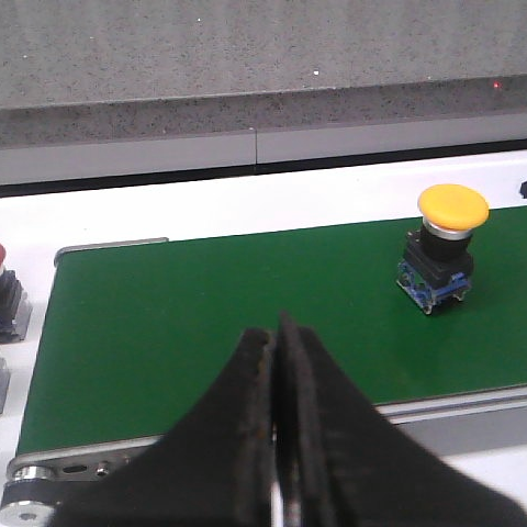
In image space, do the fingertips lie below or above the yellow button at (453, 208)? In the picture, the fingertips are below the yellow button at (453, 208).
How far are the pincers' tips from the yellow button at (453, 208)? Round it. It measures 22 cm.
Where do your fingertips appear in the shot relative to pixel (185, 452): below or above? In the shot, the fingertips are above pixel (185, 452).
